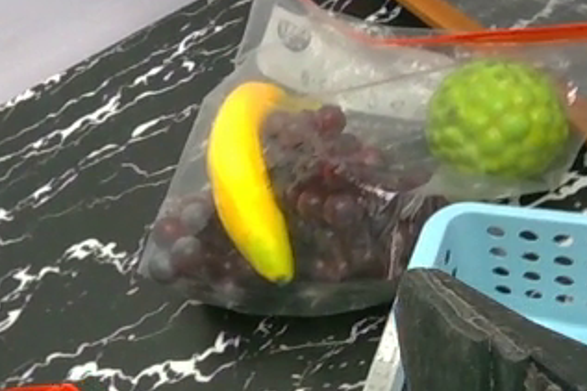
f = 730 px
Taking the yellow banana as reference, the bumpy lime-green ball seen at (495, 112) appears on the right side in the photo.
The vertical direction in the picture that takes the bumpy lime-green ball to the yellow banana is down.
